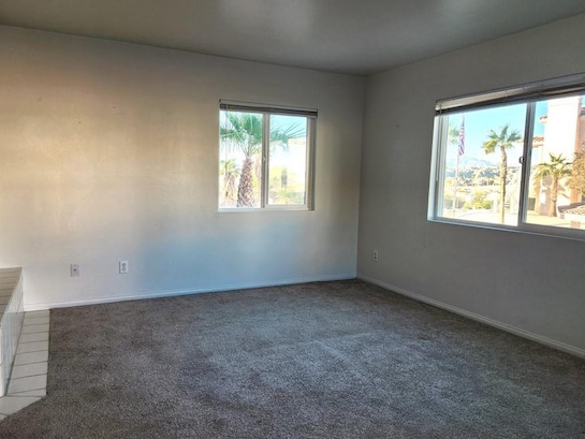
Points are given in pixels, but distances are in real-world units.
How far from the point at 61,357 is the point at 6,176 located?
5.59ft

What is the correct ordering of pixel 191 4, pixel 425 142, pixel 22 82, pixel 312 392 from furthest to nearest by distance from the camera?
1. pixel 425 142
2. pixel 22 82
3. pixel 191 4
4. pixel 312 392

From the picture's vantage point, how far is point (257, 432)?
203 cm

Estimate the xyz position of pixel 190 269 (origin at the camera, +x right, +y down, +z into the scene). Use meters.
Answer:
(-1.03, 0.51, 4.29)

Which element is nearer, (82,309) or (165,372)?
(165,372)

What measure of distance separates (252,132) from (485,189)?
2.33 metres

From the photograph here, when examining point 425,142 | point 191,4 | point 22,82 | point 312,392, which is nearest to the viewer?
point 312,392

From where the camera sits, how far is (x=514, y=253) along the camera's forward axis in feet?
11.5

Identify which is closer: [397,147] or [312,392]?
[312,392]

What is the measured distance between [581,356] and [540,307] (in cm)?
41

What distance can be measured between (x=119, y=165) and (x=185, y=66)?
1136 mm

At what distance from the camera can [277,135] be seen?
15.3 feet

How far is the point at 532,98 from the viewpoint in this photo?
3321 mm

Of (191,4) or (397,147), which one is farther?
(397,147)

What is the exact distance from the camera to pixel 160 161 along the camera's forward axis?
4039 mm

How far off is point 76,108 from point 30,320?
5.96 feet

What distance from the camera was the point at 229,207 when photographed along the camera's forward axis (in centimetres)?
450

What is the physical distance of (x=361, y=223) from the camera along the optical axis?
5.17 meters

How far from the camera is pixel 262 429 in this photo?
205 centimetres

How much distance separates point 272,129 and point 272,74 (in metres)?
0.56

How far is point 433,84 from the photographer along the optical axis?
414cm

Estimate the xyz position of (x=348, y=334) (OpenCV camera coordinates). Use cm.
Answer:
(43, 89, 336)

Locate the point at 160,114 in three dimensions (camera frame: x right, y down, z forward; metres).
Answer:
(-1.24, -0.99, 4.00)
